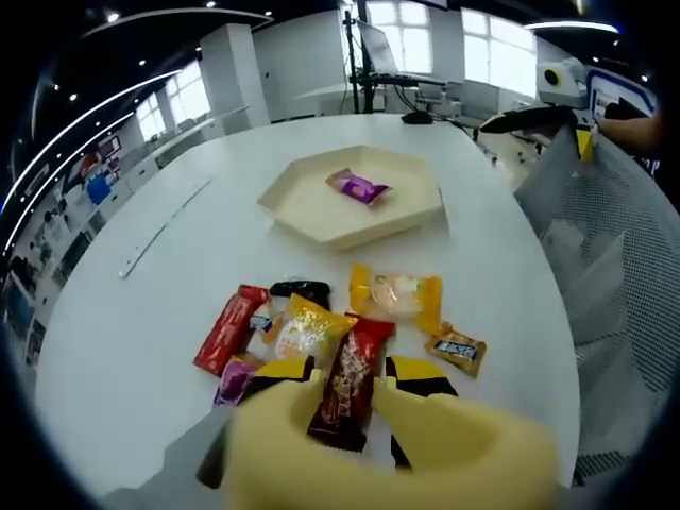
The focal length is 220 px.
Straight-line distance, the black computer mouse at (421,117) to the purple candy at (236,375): 66.6 cm.
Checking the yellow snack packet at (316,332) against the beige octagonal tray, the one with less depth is the yellow snack packet.
